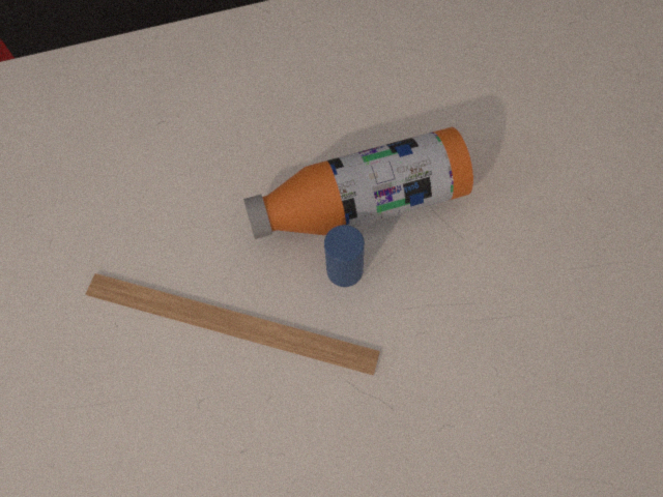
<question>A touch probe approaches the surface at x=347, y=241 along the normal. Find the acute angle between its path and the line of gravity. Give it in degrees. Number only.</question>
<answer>0</answer>
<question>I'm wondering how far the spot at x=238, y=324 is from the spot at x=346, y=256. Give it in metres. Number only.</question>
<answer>0.09</answer>
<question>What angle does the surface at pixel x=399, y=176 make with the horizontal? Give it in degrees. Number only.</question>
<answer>26</answer>
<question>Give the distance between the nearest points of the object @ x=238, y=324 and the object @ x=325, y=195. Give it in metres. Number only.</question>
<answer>0.05</answer>
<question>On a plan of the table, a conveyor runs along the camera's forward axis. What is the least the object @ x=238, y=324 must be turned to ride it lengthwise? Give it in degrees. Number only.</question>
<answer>70</answer>
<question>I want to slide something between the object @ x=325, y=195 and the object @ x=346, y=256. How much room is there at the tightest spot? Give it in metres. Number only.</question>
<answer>0.01</answer>
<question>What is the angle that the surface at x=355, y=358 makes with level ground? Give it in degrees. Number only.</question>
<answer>0</answer>
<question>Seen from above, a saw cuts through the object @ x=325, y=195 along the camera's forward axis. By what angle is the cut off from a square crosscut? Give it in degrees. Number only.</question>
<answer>17</answer>
